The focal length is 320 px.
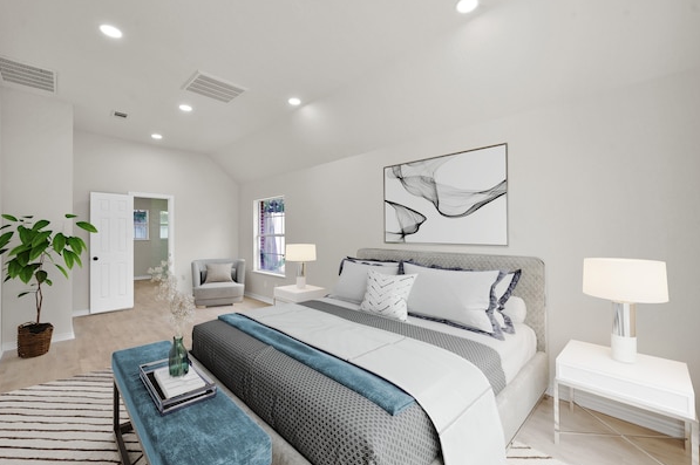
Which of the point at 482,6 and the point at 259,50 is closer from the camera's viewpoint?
the point at 482,6

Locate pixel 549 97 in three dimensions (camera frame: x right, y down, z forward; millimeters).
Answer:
(1551, -1048, 2515)

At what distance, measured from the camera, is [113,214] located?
16.7 feet

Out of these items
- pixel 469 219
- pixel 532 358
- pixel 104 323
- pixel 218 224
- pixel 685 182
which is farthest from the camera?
pixel 218 224

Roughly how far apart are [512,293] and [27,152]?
16.9ft

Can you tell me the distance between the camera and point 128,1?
2138mm

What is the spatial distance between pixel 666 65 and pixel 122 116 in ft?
18.0

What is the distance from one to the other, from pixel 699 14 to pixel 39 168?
18.7 ft

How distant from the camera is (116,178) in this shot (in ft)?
17.1

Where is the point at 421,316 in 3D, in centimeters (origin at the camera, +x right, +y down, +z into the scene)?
(58, 68, 260)

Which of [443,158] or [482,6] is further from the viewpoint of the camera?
[443,158]

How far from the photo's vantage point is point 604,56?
7.04 feet

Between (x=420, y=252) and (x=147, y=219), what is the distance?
8179 mm

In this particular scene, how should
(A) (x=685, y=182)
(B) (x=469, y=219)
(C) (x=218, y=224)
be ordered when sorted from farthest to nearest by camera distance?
(C) (x=218, y=224)
(B) (x=469, y=219)
(A) (x=685, y=182)

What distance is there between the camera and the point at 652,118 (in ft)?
6.99

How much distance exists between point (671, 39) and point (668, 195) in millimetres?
933

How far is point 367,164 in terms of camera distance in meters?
3.95

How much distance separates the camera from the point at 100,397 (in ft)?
8.13

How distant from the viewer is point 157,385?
1541mm

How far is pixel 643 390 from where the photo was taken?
5.63 feet

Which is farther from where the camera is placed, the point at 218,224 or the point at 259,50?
the point at 218,224

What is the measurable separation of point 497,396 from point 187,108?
4330 mm

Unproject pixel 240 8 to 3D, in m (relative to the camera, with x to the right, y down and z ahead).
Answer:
(-0.75, -1.53, 2.20)
